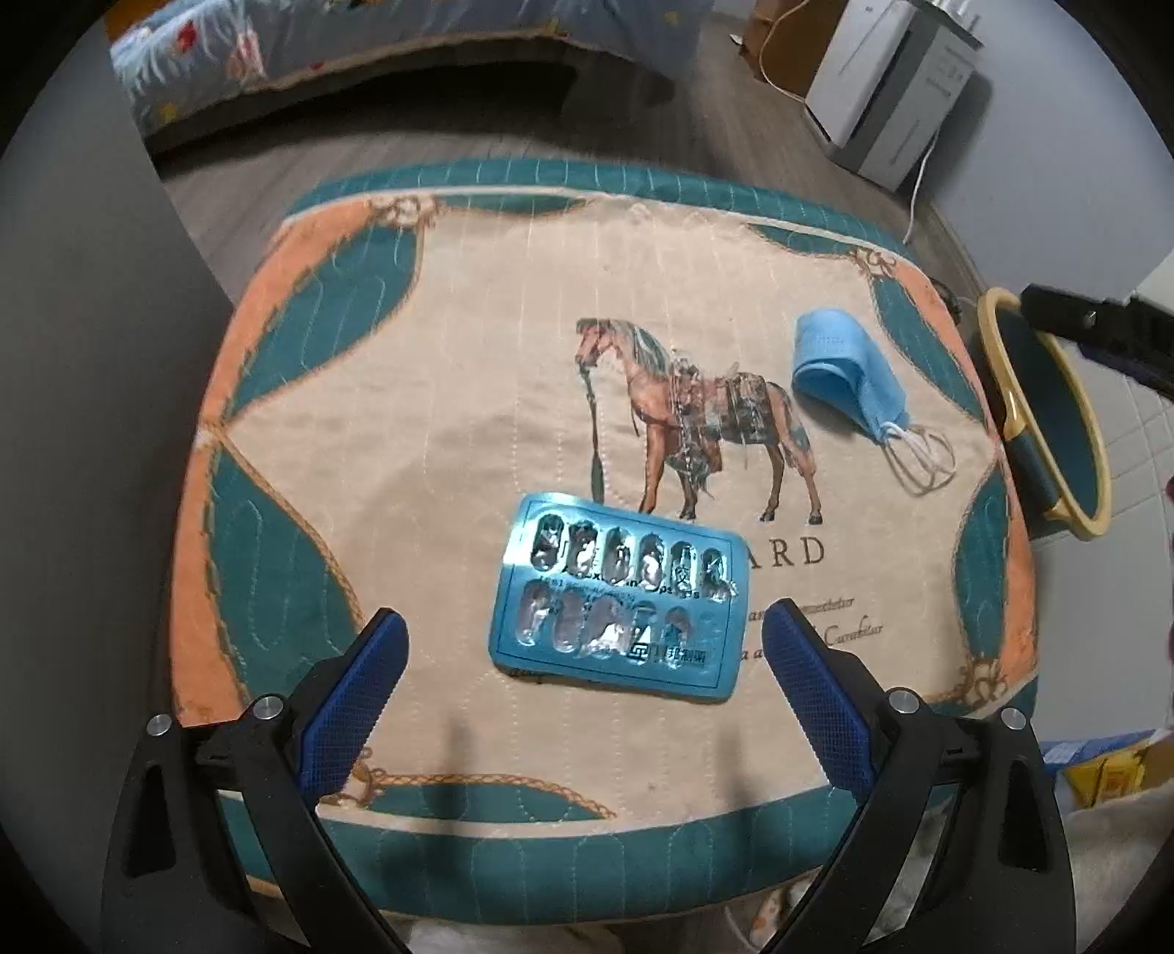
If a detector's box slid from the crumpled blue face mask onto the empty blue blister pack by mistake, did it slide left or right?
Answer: left
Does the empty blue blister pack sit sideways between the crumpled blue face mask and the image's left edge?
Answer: yes
